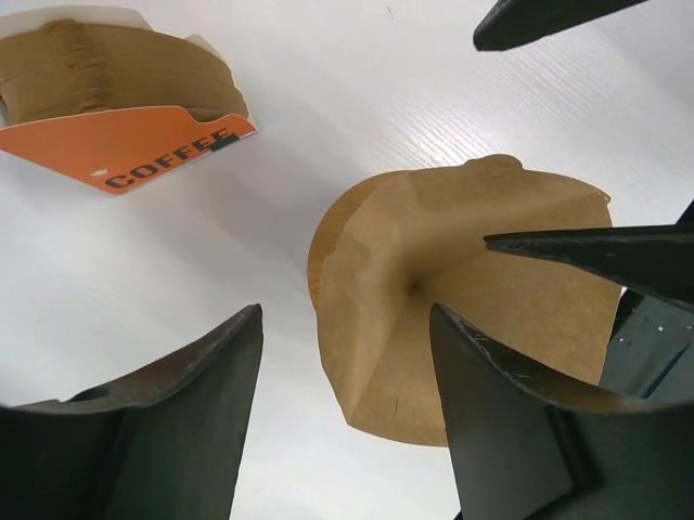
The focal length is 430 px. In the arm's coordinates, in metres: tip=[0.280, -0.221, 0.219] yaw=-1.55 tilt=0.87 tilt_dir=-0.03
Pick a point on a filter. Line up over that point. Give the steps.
Filter: at (477, 294)
Spot straight below the gripper: (344, 311)
Error right in the image ≈ 0.063 m
Error up in the image ≈ 0.002 m
Image right, in the arm's axes = (cos(yaw), sin(yaw)) = (cos(-1.55), sin(-1.55)) = (0.021, -1.000)
Image up, in the arm's axes = (-sin(yaw), cos(yaw)) = (1.000, 0.021)
Move = error right × image right + error up × image up = 0.063 × (0.021, -1.000) + 0.002 × (1.000, 0.021) = (0.003, -0.063) m
Target = tip + move = (0.280, -0.221) + (0.003, -0.063) = (0.283, -0.284) m
Distance to move = √(0.003² + (-0.063)²) = 0.063 m
Lined up to begin with (within 0.02 m)? 0.063 ≥ 0.02, so no
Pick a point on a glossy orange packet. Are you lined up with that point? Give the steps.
Glossy orange packet: at (164, 147)
Spot straight below the gripper: (344, 311)
Error right in the image ≈ -0.120 m
Error up in the image ≈ 0.099 m
Image right, in the arm's axes = (cos(yaw), sin(yaw)) = (cos(-1.55), sin(-1.55)) = (0.021, -1.000)
Image up, in the arm's axes = (-sin(yaw), cos(yaw)) = (1.000, 0.021)
Move = error right × image right + error up × image up = -0.120 × (0.021, -1.000) + 0.099 × (1.000, 0.021) = (0.096, 0.122) m
Target = tip + move = (0.280, -0.221) + (0.096, 0.122) = (0.376, -0.099) m
Distance to move = √(0.096² + 0.122²) = 0.155 m
Lined up (within 0.02 m)? 0.155 ≥ 0.02, so no
